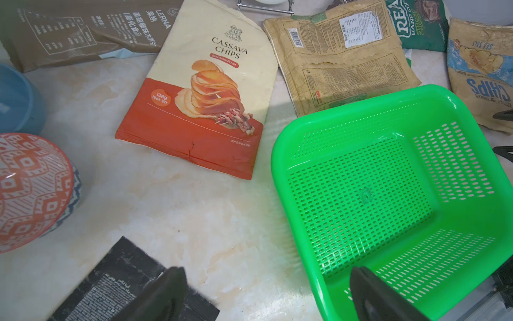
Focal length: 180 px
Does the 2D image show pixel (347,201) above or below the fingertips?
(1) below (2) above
2
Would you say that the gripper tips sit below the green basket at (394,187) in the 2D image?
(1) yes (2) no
1
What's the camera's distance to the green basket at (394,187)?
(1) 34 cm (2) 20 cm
1
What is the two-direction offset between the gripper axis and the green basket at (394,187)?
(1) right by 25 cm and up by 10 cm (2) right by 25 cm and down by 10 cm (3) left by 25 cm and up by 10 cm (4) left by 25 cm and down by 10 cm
2
